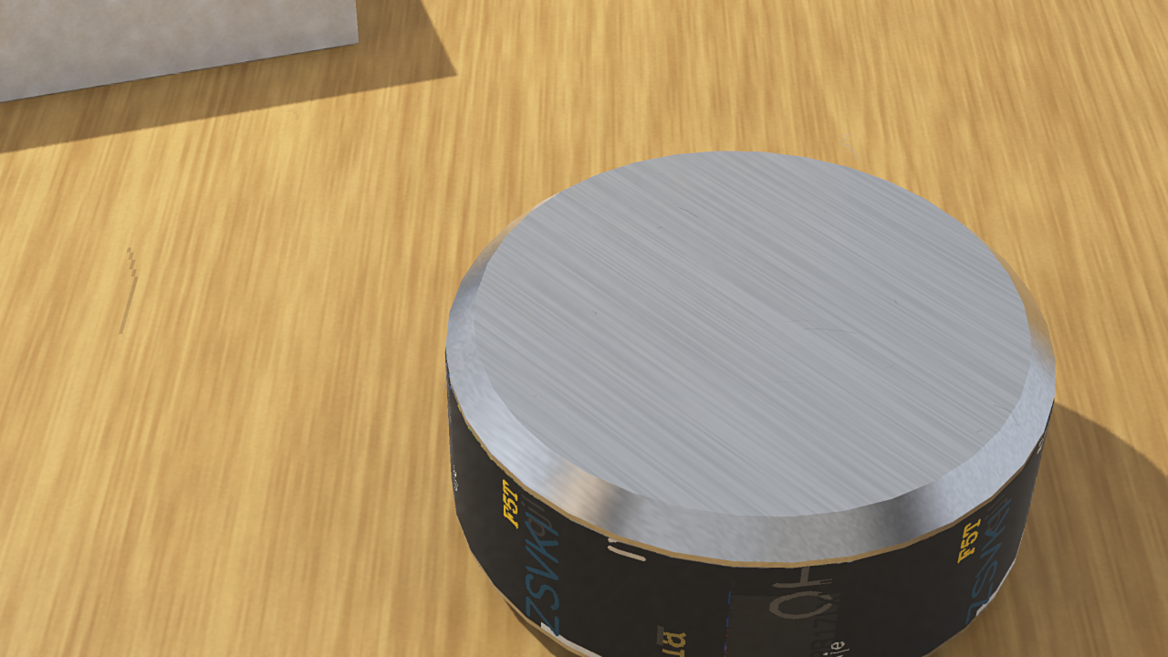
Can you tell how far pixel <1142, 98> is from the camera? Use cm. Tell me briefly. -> I'd estimate 37.4 centimetres.
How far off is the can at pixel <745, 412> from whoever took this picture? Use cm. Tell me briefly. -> That's 25.7 centimetres.
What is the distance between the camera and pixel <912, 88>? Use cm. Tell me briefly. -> It's 37.6 centimetres away.
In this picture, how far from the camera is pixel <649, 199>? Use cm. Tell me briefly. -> About 29.1 centimetres from the camera.
